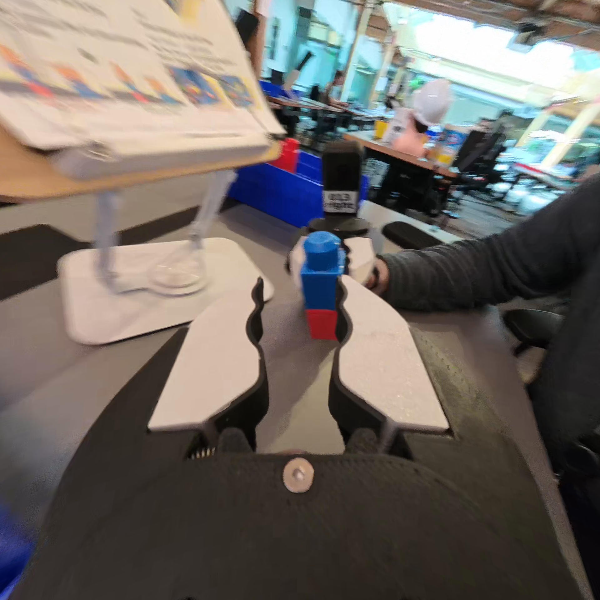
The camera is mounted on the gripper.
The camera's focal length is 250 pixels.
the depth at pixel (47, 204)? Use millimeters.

The camera is 392 mm from pixel (47, 204).

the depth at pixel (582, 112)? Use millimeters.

The camera is 4632 mm from pixel (582, 112).

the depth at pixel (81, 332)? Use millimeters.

The camera is 247 mm from pixel (81, 332).

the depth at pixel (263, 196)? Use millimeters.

The camera is 533 mm from pixel (263, 196).

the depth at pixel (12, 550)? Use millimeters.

The camera is 135 mm from pixel (12, 550).

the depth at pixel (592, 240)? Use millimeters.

The camera is 329 mm from pixel (592, 240).

